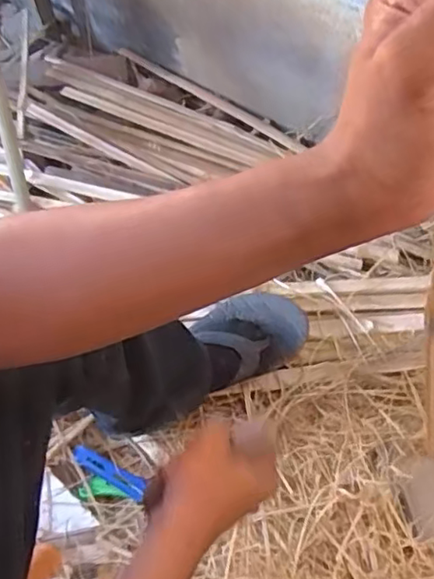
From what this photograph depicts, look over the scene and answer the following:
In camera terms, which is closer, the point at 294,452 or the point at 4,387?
the point at 4,387

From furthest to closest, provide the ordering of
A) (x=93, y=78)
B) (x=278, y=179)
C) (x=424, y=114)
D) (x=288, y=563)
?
1. (x=93, y=78)
2. (x=288, y=563)
3. (x=278, y=179)
4. (x=424, y=114)

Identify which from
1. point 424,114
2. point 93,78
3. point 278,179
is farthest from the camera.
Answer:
point 93,78

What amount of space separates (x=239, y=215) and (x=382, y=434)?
23.25 inches

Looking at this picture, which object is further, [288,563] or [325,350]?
[325,350]

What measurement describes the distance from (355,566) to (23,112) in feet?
2.879

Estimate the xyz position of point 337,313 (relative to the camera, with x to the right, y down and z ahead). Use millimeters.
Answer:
(172, 34, 846)

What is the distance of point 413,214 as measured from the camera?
248mm

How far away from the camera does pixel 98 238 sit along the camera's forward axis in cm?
29.2

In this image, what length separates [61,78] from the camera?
1111 millimetres

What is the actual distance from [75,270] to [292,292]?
0.599 metres

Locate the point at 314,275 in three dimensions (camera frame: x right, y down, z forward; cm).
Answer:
(15.0, -2.2, 90.6)

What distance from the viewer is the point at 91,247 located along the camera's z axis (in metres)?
0.293

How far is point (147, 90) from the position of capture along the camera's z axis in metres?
1.122

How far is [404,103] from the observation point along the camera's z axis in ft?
0.653

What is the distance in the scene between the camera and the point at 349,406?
0.796 m

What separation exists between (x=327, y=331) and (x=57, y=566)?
0.454 metres

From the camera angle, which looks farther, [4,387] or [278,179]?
[4,387]

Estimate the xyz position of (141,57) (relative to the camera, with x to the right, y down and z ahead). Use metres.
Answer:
(-0.148, -0.458, 1.145)

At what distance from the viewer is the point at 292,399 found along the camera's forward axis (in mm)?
808

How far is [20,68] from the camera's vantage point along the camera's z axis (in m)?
1.113

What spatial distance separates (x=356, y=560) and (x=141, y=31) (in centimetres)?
94.8

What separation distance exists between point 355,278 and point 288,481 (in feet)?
0.999
